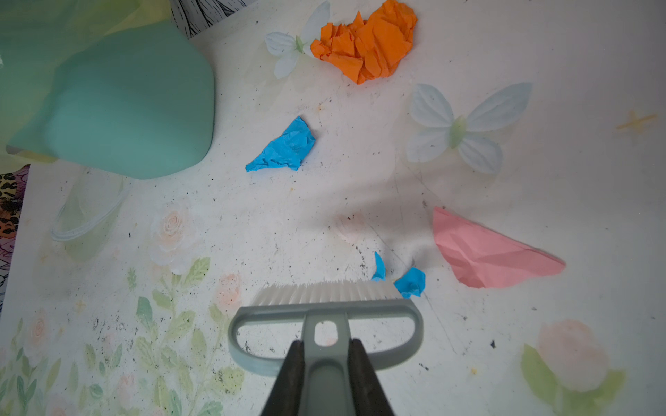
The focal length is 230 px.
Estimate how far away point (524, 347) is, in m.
0.18
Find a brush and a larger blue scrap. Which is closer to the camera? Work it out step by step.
Brush: pixel (326, 306), depth ≈ 11.6 cm
Larger blue scrap: pixel (284, 147), depth ≈ 29.4 cm
Compare the depths: 11.6 < 29.4
Closer to the camera: brush
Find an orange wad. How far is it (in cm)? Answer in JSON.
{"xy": [368, 43], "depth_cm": 26.7}
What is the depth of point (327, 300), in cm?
12.6
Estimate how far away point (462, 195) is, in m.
0.22
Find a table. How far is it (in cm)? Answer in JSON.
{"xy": [252, 216], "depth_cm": 30.5}
